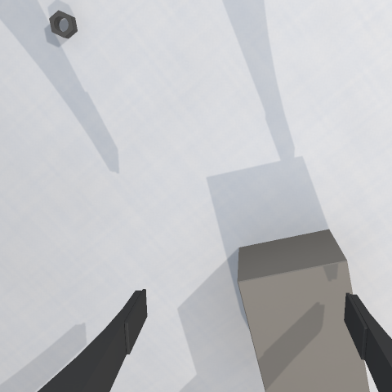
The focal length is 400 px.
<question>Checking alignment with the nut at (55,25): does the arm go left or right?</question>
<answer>left</answer>
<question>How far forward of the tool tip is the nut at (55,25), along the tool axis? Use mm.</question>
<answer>approximately 41 mm</answer>
